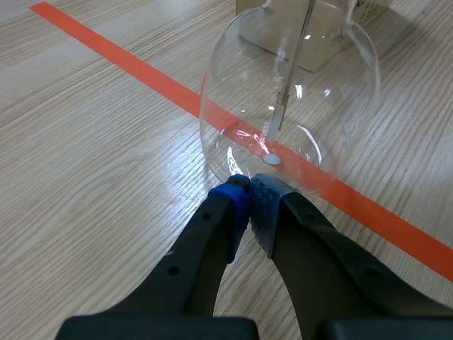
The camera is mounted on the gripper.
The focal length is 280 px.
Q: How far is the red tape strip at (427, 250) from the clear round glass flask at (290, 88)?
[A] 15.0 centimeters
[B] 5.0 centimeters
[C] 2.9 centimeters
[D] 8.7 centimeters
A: A
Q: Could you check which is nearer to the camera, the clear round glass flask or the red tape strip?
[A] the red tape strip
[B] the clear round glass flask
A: A
